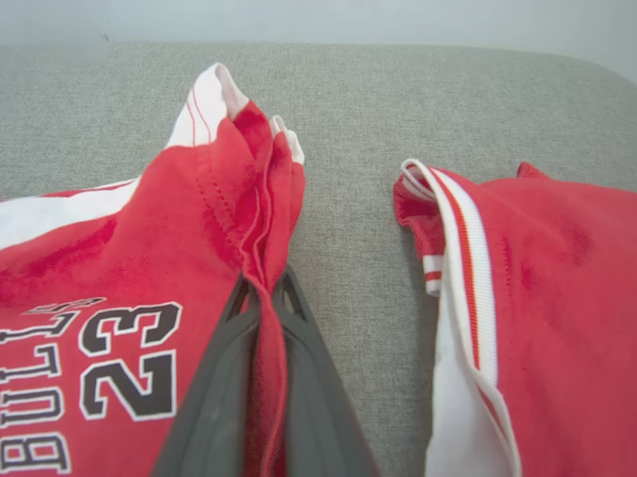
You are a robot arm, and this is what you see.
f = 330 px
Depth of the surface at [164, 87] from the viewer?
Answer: approx. 21.7 cm
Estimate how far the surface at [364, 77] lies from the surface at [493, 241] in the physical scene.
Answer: approx. 16.6 cm
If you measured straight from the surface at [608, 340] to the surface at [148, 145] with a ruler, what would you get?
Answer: approx. 22.7 cm
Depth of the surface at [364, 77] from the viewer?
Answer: approx. 23.9 cm
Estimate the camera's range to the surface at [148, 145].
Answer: approx. 18.5 cm
